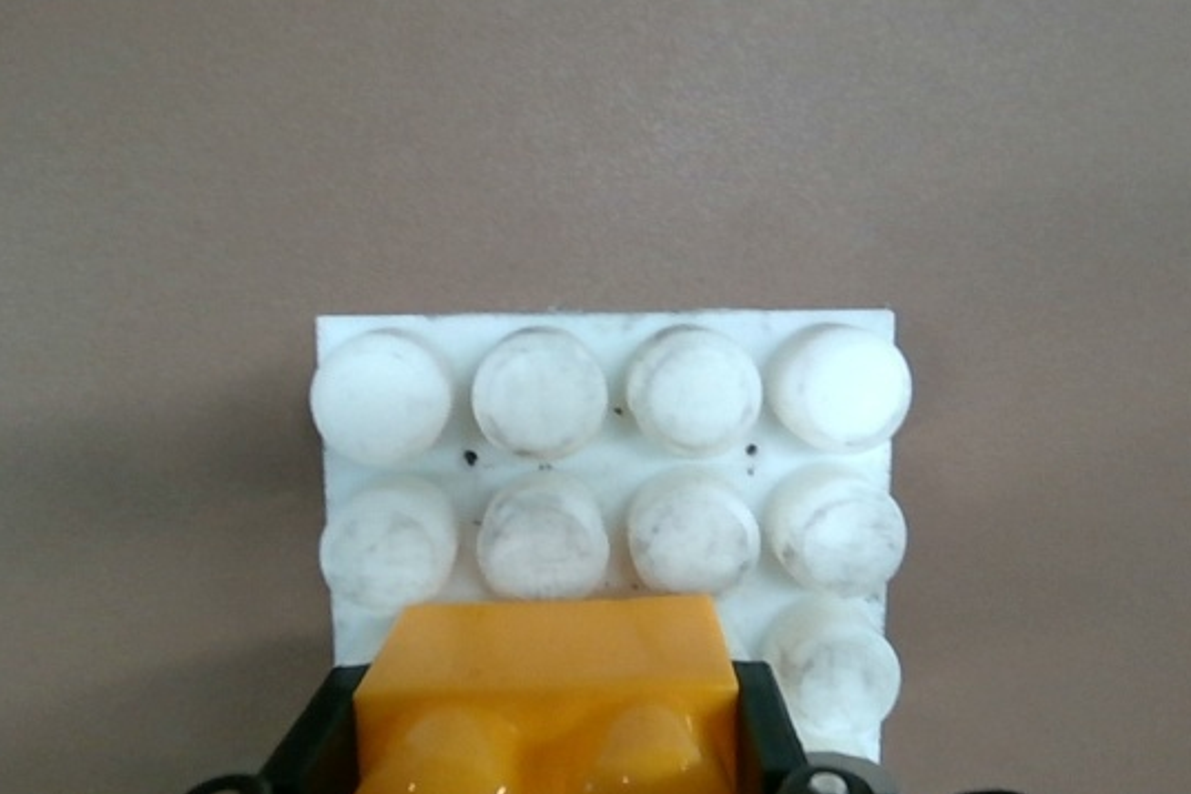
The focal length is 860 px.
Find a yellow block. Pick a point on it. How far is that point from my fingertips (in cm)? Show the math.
Where the fingertips would meet: at (554, 700), depth ≈ 16.4 cm
Yellow block: at (535, 730), depth ≈ 13.5 cm
Forward = object depth - fingertip depth = 13.5 - 16.4 = -2.9 cm
Right of the fingertips ≈ -0.1 cm
Down from the fingertips ≈ -0.6 cm
Distance = sqrt(forward^2 + right^2 + down^2) = sqrt((-2.9)^2 + (-0.1)^2 + (-0.6)^2) = 3.0 cm
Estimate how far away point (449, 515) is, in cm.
17.7
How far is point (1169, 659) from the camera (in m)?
0.212
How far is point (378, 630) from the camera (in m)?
0.181
